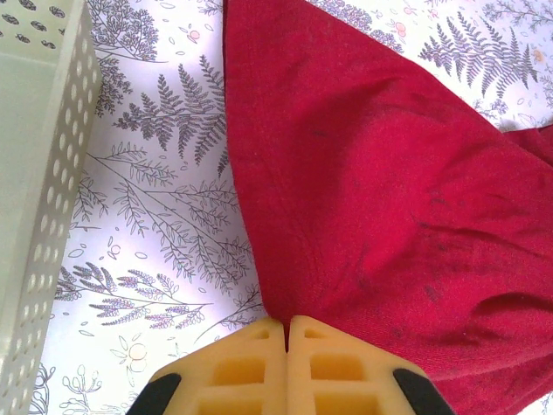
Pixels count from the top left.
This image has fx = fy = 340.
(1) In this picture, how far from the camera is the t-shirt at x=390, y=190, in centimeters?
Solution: 27.0
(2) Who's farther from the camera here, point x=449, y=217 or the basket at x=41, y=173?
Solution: point x=449, y=217
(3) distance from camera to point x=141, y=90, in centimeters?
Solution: 25.4
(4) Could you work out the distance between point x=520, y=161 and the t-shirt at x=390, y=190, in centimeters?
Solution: 14.8
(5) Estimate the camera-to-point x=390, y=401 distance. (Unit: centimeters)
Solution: 5.5
